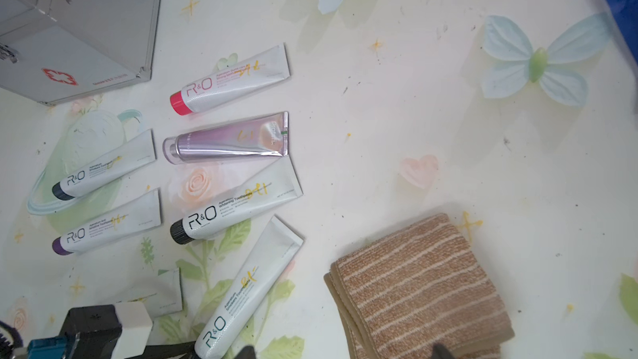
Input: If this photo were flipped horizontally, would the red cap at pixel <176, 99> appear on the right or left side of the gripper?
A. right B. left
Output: A
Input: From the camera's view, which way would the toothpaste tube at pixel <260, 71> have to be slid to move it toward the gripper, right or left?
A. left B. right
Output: B
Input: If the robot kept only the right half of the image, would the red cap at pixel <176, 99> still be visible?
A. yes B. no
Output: B
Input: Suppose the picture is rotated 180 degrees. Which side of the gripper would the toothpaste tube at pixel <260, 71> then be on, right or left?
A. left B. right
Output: B
